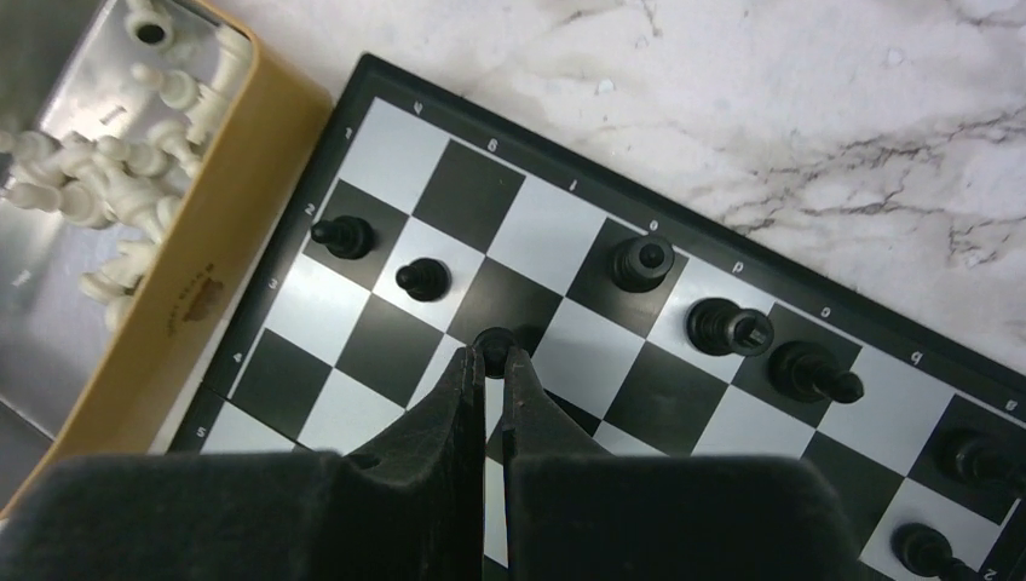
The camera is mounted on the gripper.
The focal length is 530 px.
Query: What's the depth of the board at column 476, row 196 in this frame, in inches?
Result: approx. 7.4 in
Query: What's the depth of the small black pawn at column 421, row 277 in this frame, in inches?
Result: approx. 6.9 in
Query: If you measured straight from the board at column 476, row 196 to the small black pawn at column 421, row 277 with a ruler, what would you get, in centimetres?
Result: approx. 3.7 cm
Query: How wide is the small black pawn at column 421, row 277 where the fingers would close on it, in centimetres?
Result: approx. 1.5 cm
